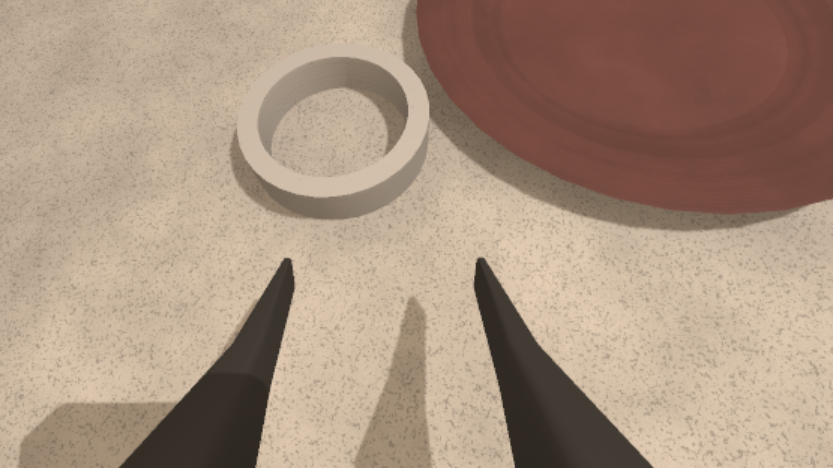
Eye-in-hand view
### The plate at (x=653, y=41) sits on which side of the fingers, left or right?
right

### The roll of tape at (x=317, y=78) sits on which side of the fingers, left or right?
left

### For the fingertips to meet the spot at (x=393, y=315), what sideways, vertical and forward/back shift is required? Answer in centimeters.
0.5 cm to the right, 4.1 cm down and 2.1 cm forward

